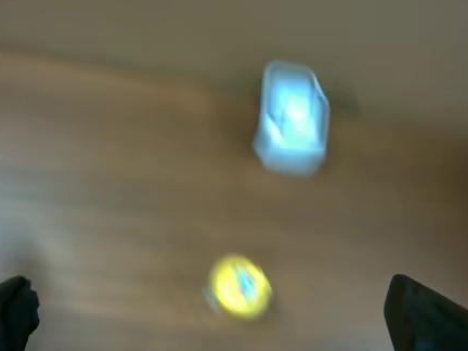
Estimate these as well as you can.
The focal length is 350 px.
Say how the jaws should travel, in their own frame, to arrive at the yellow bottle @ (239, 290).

right by 3.3 centimeters / down by 22.0 centimeters / forward by 22.2 centimeters

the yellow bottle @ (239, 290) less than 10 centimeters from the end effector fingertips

no

